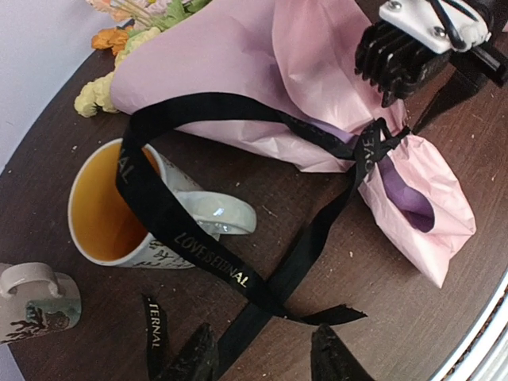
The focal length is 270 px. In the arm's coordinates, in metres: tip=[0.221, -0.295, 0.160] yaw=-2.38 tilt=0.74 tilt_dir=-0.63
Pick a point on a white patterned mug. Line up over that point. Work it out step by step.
White patterned mug: at (109, 236)
Spot straight below the gripper: (289, 302)
Error right in the picture: about -0.132 m
Error up in the picture: about 0.048 m
Picture right, in the arm's axes = (cos(yaw), sin(yaw)) = (cos(-2.38), sin(-2.38)) = (-0.724, -0.690)
Picture up, in the arm's axes = (-sin(yaw), cos(yaw)) = (0.690, -0.724)
Move = error right * picture right + error up * picture up = -0.132 * (-0.724, -0.690) + 0.048 * (0.690, -0.724) = (0.129, 0.056) m
Goal = tip + move = (0.221, -0.295) + (0.129, 0.056) = (0.350, -0.239) m
Length of the move = sqrt(0.129^2 + 0.056^2) = 0.141 m
Lined up before moving (within 0.02 m)? 0.141 >= 0.02, so no
